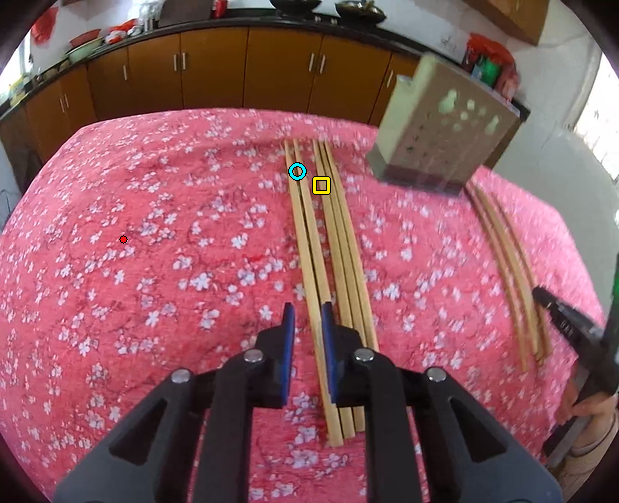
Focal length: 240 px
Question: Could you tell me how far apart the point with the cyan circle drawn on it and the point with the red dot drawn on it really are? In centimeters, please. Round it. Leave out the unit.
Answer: 16

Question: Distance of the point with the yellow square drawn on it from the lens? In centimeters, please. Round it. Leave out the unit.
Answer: 20

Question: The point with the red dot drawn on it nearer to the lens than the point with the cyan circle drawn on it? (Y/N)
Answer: Y

